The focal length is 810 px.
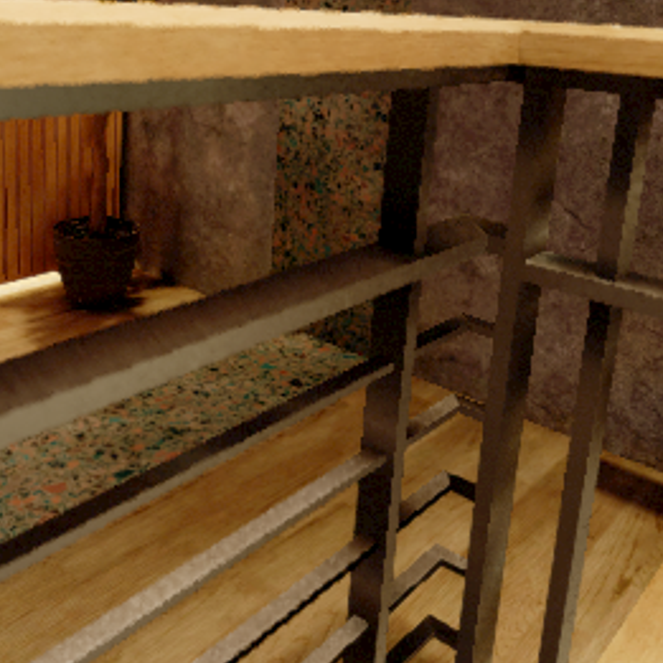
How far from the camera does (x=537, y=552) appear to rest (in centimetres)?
195

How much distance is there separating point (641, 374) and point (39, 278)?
2229 millimetres

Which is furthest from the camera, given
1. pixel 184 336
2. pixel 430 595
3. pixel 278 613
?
pixel 430 595

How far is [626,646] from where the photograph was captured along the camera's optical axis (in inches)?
67.5

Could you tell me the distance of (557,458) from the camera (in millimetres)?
2323

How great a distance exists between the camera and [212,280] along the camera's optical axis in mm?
3181

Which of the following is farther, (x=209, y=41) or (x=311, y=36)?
(x=311, y=36)

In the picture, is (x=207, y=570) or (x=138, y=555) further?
(x=138, y=555)

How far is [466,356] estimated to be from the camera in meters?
2.57

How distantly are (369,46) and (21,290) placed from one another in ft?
9.25

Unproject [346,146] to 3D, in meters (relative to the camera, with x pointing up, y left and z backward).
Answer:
(0.62, -0.05, -2.62)

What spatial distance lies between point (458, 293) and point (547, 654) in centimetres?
162

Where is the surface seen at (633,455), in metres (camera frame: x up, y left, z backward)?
(-0.30, -0.80, -2.34)

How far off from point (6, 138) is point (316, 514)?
1.82m

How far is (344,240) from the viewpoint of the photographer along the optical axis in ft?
8.96

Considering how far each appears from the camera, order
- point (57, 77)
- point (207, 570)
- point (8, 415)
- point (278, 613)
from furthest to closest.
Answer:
point (278, 613), point (207, 570), point (8, 415), point (57, 77)

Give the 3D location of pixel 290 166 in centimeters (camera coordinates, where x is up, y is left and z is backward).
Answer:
(59, 15, -278)

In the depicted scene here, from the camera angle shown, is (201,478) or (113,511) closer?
(113,511)

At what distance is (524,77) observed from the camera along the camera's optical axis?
0.79 m

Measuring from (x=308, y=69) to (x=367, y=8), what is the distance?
2.08m

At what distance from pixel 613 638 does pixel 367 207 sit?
4.59ft

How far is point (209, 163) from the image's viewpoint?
3021 millimetres

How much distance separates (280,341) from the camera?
9.42ft
